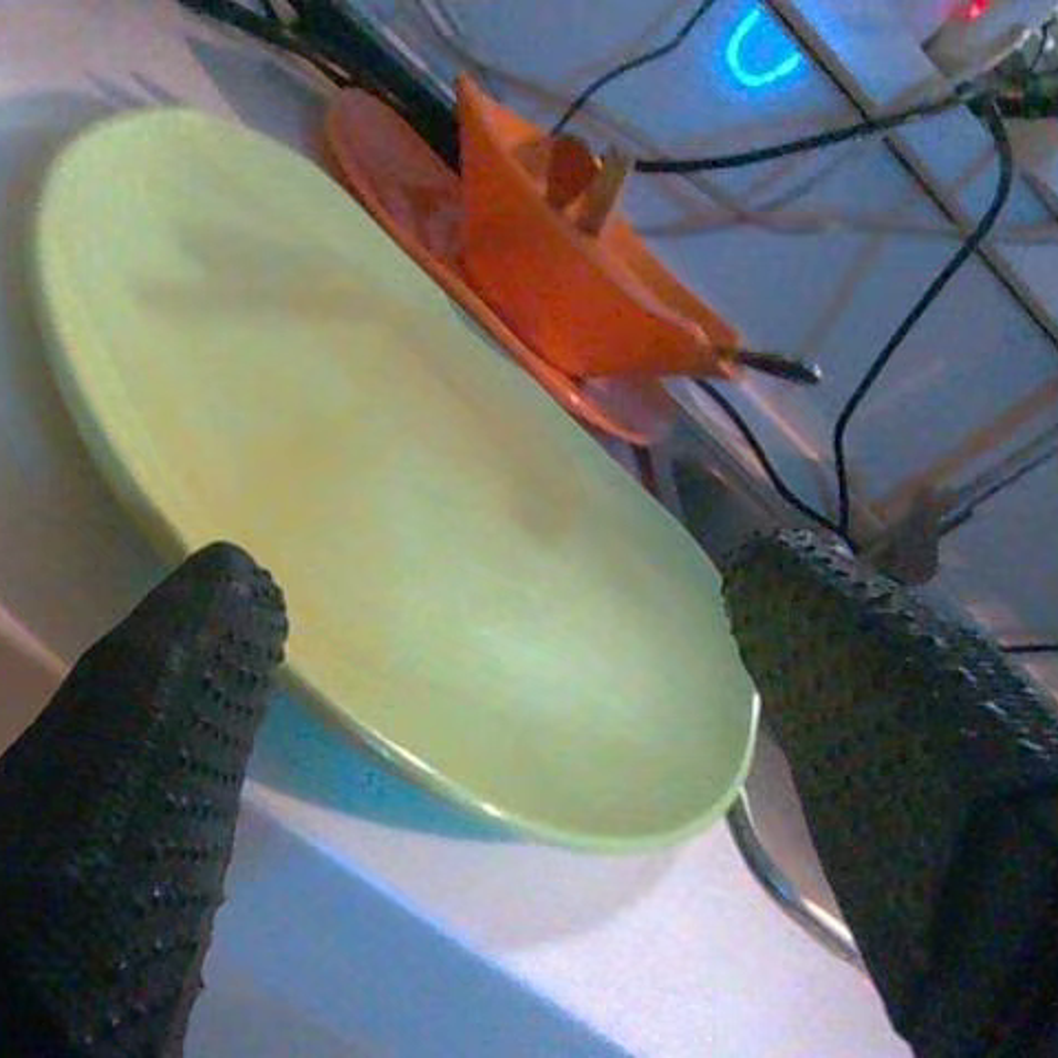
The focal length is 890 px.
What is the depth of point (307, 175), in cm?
30.1
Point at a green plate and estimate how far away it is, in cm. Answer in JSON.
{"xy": [389, 488], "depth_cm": 22.8}
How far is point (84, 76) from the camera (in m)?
0.269
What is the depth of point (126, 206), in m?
0.207
